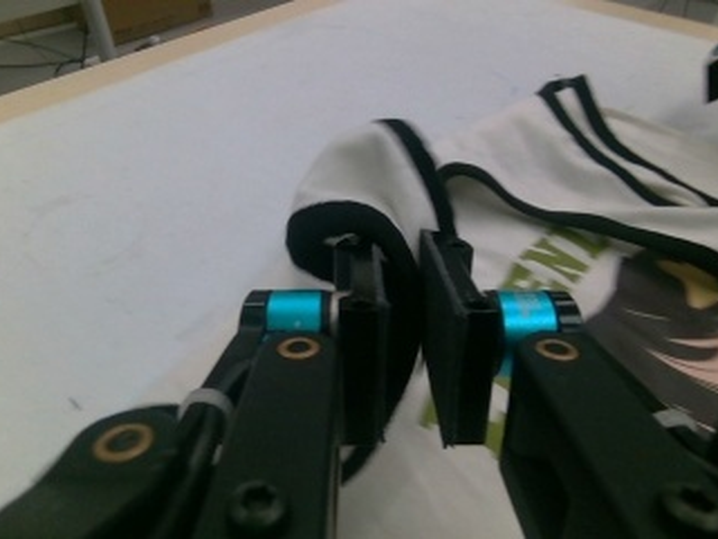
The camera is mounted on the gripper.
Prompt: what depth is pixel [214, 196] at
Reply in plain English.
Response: From the viewpoint of this photo, pixel [214, 196] is 23.3 cm away.

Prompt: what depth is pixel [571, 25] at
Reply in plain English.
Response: From the viewpoint of this photo, pixel [571, 25] is 43.9 cm away.

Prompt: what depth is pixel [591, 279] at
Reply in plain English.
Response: From the viewpoint of this photo, pixel [591, 279] is 20.0 cm away.

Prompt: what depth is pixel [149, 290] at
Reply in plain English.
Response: From the viewpoint of this photo, pixel [149, 290] is 18.9 cm away.

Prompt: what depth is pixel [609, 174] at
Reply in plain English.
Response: From the viewpoint of this photo, pixel [609, 174] is 24.2 cm away.

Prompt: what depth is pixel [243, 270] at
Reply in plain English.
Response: From the viewpoint of this photo, pixel [243, 270] is 19.9 cm away.

